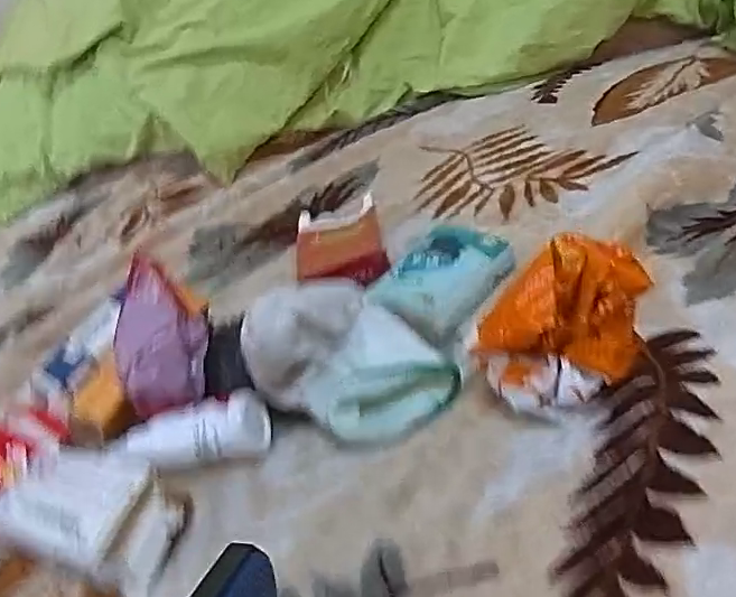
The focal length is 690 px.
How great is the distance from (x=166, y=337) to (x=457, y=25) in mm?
467

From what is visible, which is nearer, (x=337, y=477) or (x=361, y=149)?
(x=337, y=477)

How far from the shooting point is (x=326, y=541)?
26.2 cm

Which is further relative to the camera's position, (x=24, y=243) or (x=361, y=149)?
(x=24, y=243)

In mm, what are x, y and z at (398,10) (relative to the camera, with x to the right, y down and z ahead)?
(19, -296, 668)

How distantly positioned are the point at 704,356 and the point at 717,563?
0.107 metres

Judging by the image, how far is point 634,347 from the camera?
0.269 metres

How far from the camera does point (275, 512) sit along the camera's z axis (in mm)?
287

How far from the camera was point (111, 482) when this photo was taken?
0.289 meters

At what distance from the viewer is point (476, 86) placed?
647 mm

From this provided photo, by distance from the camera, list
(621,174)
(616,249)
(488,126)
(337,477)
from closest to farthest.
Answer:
(616,249) < (337,477) < (621,174) < (488,126)

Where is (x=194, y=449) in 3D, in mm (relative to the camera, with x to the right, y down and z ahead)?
(-85, 70, 317)

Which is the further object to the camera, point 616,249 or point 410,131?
point 410,131

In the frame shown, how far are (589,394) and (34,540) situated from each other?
0.265m

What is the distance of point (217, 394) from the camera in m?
0.342

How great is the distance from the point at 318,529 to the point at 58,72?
0.674m

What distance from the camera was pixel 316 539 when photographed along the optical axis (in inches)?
10.46

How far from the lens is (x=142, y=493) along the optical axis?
281 millimetres

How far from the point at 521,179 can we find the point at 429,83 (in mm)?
250

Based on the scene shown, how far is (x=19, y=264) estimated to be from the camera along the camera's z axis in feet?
2.306

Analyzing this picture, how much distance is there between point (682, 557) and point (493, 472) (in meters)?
0.085

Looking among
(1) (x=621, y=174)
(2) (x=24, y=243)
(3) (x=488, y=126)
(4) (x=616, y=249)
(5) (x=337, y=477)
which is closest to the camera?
(4) (x=616, y=249)

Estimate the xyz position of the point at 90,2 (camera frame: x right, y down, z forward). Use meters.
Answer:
(-0.331, -0.333, 0.690)
